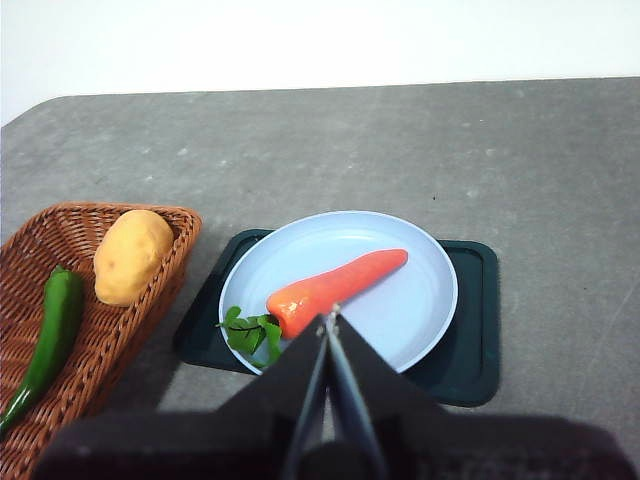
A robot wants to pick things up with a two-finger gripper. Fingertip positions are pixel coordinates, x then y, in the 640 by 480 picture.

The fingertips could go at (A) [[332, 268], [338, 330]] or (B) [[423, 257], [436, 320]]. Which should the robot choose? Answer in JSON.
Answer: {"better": "A", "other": "too_narrow"}

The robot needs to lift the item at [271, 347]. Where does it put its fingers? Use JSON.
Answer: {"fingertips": [[407, 273], [465, 264]]}

